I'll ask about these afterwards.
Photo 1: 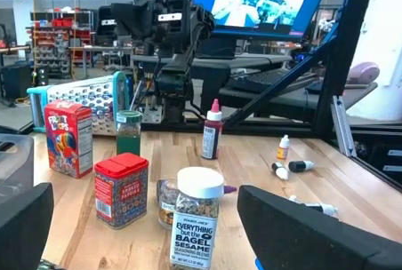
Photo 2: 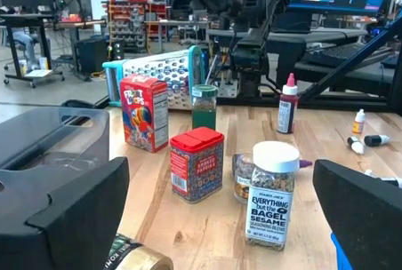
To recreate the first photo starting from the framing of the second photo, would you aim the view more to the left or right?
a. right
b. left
a
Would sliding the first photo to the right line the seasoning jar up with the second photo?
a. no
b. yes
b
